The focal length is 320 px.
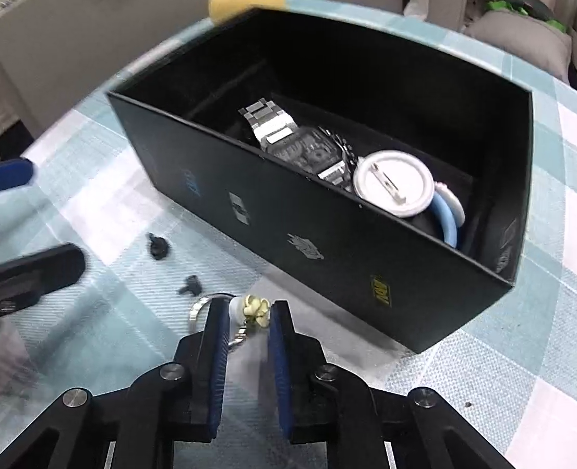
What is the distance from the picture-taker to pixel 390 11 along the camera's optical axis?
0.982 metres

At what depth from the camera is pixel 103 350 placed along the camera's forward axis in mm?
130

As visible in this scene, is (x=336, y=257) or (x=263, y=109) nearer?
(x=336, y=257)

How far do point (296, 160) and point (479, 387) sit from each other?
140 millimetres

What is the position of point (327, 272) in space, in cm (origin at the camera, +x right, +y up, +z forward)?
(1.5, -1.5, 12.2)

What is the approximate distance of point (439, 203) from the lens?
0.150 meters

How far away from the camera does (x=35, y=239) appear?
0.544ft

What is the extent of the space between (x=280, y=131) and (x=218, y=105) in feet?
0.162

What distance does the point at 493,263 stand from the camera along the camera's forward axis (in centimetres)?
8.5

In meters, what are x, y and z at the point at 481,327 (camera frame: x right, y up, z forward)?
(0.093, -0.044, 0.130)

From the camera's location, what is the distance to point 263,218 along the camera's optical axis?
0.396 feet

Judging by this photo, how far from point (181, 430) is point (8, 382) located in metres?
0.145

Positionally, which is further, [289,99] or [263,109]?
[289,99]

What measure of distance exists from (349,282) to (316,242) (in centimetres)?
2.1

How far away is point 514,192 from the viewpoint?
94mm

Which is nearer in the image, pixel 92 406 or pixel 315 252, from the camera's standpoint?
pixel 92 406

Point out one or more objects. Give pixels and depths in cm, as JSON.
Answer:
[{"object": "black open box", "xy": [346, 225], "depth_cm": 9.2}, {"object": "metal watch", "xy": [299, 144], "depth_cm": 16.1}, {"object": "white round badge", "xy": [393, 183], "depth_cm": 15.5}, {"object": "cream flower charm", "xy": [254, 309], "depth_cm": 13.2}]

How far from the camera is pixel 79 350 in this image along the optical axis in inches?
5.07
